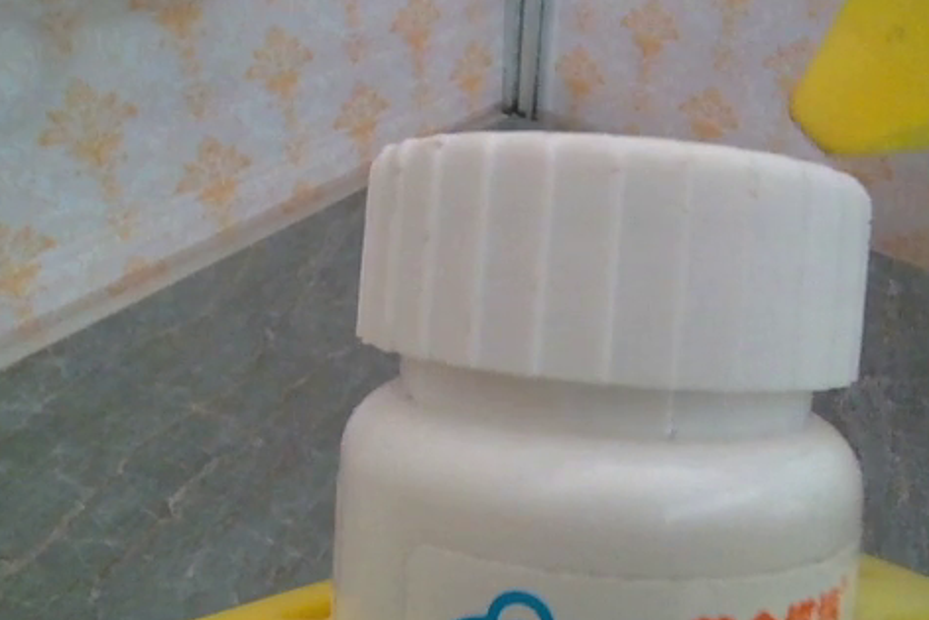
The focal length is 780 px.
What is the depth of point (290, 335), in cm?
47.2
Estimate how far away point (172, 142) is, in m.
0.511
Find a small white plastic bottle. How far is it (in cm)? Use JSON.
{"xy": [601, 502], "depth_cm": 5.1}
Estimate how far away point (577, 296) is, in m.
0.052
